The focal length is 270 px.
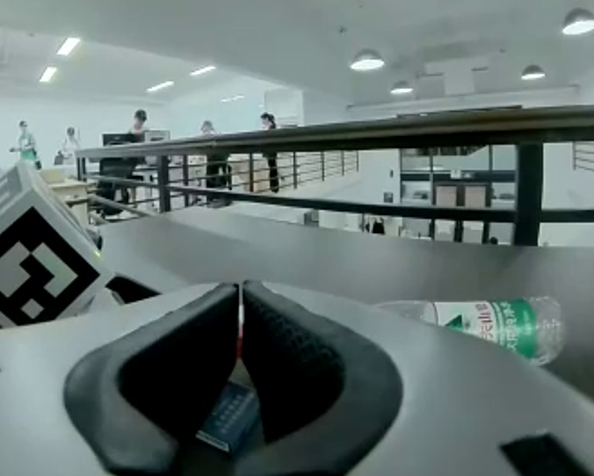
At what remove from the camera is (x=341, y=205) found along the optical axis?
0.839 metres

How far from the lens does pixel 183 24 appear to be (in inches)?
96.81

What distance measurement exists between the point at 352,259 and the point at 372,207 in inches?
11.55

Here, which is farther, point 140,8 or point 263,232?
point 140,8

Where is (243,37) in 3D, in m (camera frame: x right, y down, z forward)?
(-0.697, -2.890, 3.221)

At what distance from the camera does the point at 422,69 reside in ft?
17.624

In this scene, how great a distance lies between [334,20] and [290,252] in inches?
194.32

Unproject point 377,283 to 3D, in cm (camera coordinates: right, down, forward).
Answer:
(12.6, 7.3, 45.3)

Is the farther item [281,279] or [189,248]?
[189,248]

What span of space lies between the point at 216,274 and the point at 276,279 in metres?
0.104

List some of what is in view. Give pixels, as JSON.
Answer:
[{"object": "bottle", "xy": [493, 326]}]

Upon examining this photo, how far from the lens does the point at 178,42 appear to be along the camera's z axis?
8.391 ft

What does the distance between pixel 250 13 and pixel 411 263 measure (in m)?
4.186

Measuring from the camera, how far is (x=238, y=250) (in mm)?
590

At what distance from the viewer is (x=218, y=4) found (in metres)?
2.606

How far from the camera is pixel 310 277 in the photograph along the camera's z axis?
0.474 metres

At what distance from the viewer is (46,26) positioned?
4.406 feet

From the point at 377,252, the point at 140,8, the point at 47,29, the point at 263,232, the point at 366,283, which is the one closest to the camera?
the point at 366,283
